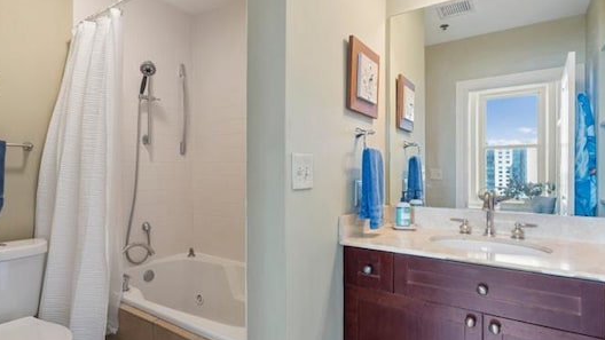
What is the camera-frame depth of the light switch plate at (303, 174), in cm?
124.4
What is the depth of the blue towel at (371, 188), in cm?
153.0
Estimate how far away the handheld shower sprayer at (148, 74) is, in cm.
243.6
